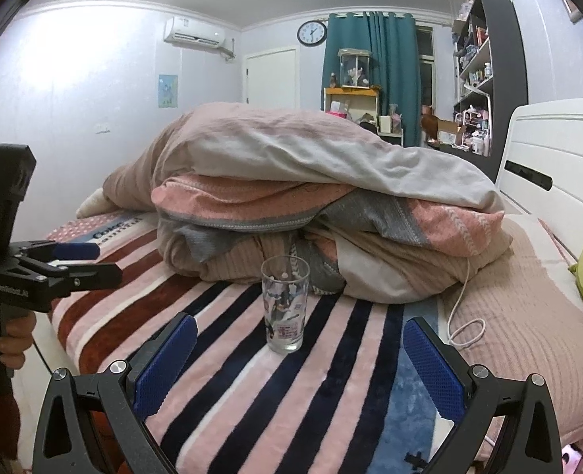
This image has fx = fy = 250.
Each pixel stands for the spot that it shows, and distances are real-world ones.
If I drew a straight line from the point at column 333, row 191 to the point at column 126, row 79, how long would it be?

102.9 inches

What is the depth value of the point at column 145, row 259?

22.2 inches

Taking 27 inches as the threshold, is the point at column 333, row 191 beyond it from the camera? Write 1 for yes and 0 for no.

0

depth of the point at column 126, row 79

65.0 inches

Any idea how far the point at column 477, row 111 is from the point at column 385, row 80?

48.3 inches

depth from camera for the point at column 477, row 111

56.5 inches

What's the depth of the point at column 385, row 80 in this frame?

89.7 inches

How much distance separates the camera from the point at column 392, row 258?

15.5 inches

